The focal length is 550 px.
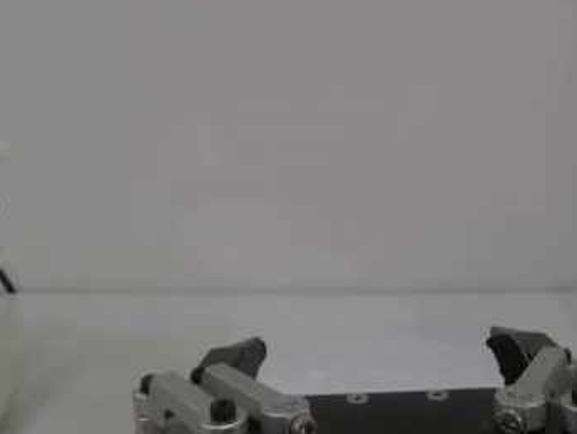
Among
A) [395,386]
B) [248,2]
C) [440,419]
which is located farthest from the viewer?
[248,2]

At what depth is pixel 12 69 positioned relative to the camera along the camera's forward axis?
61.3 cm

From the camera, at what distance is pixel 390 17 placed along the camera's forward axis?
0.524 meters

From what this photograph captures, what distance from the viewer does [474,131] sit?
0.538m

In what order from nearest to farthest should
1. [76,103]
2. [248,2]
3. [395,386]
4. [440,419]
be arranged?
[440,419] → [395,386] → [248,2] → [76,103]

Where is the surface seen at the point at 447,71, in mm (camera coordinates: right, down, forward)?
(157, -143, 527)

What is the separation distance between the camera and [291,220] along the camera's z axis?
600 mm

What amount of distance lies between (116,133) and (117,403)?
30.3cm

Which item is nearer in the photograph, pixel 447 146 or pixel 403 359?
pixel 403 359

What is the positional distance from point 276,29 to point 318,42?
0.143 feet

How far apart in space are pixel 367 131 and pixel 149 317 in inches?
11.43

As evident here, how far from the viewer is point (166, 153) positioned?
60.6 centimetres

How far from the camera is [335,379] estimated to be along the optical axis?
16.47 inches

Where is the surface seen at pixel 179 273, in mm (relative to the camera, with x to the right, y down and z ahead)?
(-121, 64, 642)

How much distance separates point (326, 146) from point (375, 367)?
0.239 meters

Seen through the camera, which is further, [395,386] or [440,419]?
[395,386]

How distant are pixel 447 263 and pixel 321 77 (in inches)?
9.29

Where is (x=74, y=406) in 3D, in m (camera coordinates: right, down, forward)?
(-0.153, 0.137, 0.416)

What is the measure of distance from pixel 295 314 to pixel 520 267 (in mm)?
245

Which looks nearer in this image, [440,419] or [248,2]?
[440,419]

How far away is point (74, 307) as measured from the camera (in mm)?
628

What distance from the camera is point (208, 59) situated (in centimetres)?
57.0

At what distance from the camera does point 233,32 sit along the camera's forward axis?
1.831 ft
